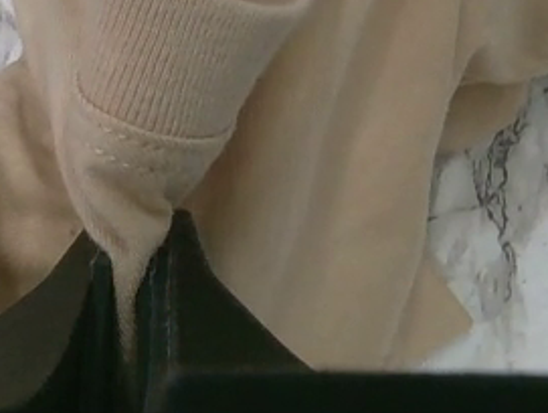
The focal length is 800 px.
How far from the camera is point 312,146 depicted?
0.170 m

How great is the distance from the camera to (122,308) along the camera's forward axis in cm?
10.0

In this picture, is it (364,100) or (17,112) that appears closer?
(17,112)

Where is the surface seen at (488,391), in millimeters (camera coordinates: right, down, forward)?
(9, 8, 35)

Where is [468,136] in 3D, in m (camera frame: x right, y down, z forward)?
(0.068, -0.025, 0.291)

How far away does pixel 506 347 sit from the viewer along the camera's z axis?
308mm

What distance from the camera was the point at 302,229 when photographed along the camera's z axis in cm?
18.1

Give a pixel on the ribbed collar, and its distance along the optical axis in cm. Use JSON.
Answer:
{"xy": [150, 69], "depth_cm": 10.5}

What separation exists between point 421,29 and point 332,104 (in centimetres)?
3.6

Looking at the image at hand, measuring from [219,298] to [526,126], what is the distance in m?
0.232

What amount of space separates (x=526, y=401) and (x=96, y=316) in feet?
0.224

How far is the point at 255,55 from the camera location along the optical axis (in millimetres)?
111

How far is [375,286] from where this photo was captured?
0.204m

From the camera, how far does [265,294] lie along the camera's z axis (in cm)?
17.3

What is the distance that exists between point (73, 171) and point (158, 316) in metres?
0.032

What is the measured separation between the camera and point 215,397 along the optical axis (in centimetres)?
3.4

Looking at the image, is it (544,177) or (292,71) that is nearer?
(292,71)

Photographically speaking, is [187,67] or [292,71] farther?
[292,71]
